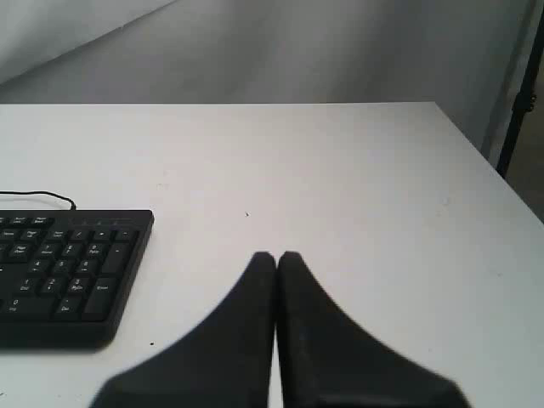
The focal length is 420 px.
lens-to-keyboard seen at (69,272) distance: 32.9 cm
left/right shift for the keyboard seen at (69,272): Left by 15.7 cm
